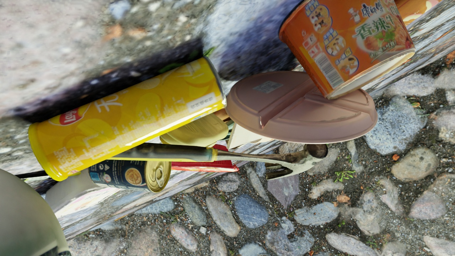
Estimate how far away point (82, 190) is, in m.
0.648
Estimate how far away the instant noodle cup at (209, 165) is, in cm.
83.8
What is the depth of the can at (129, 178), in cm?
52.7
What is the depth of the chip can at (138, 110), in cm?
38.4
